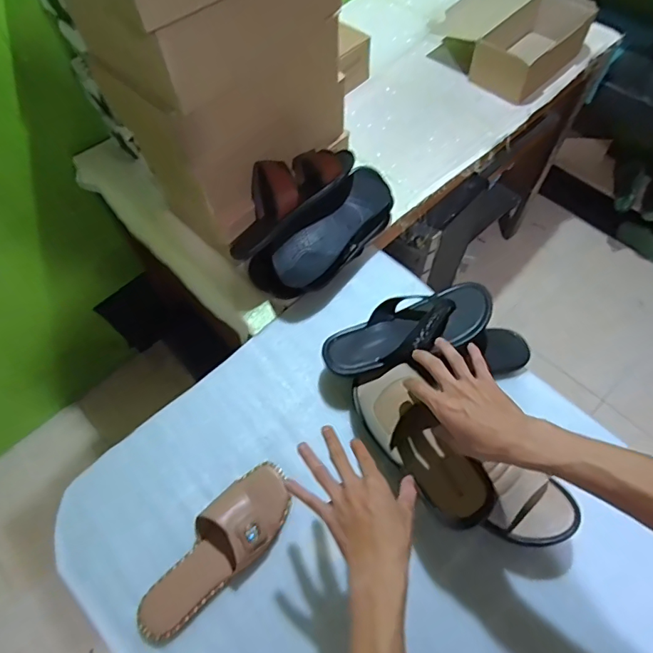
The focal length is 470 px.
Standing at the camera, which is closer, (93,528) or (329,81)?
(93,528)

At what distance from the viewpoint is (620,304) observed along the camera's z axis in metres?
1.682

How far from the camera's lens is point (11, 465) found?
5.148 ft

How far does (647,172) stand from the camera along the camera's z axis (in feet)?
5.172

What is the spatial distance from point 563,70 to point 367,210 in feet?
2.308

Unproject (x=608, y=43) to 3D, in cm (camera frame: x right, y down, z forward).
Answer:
(71.4, -71.6, 118.4)

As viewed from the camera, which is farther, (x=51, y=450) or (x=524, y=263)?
(x=524, y=263)

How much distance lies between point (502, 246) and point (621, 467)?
160.7 cm

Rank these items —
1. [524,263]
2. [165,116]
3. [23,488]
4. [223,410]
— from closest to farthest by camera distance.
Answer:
[165,116]
[223,410]
[23,488]
[524,263]

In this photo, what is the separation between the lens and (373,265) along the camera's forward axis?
0.862 metres

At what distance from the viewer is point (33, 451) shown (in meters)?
1.615

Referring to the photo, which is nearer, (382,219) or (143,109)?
(143,109)

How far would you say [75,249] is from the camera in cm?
121.8

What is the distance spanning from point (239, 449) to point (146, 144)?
0.495 m

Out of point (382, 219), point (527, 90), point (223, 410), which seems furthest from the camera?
point (527, 90)

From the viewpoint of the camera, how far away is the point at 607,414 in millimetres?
1483

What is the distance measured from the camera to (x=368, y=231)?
0.839 meters

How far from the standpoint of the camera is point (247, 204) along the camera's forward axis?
0.801 m

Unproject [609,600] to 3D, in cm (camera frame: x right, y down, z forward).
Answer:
(36.0, 35.0, 59.6)

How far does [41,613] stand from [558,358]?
1.742 meters

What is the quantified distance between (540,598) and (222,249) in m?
0.724

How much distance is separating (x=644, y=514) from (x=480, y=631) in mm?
314

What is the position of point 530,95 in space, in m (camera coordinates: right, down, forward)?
(0.457, -0.517, 1.045)
